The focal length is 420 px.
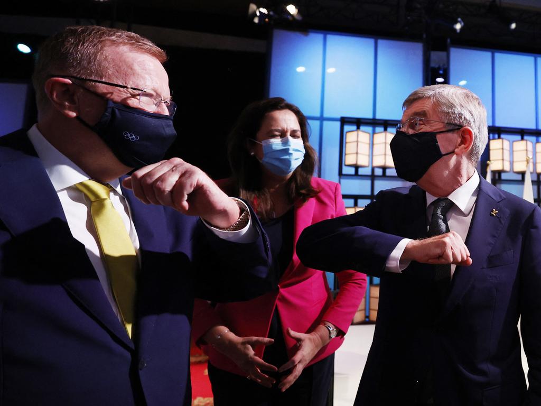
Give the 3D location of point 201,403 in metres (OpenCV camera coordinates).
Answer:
(-0.49, 1.44, 3.02)

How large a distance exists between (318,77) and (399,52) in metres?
1.19

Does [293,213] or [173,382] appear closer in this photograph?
[173,382]

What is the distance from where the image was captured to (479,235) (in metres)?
1.18

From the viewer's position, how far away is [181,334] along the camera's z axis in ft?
3.02

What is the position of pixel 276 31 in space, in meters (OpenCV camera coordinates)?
(0.08, -2.23, 5.48)

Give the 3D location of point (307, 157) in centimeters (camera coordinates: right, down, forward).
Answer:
(16, -20, 187)

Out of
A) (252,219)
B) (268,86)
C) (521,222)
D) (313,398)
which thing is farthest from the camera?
(268,86)

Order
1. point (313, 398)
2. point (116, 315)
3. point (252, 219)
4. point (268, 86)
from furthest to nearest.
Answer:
point (268, 86)
point (313, 398)
point (252, 219)
point (116, 315)

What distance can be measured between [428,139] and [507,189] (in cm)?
572

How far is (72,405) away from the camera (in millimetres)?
720

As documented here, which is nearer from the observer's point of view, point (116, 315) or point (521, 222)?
point (116, 315)

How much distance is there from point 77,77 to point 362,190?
5.11 m

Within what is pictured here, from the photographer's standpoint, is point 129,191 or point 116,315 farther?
point 129,191

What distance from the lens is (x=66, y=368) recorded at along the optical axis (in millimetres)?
722

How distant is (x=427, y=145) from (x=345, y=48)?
4727 millimetres

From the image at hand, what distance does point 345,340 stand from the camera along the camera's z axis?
14.2ft

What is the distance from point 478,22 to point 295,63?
3945mm

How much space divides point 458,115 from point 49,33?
6.21m

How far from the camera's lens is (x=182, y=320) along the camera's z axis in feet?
3.06

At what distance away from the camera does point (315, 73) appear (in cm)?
556

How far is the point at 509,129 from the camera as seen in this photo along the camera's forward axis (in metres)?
5.82

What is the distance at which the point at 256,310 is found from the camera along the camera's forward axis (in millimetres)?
1502
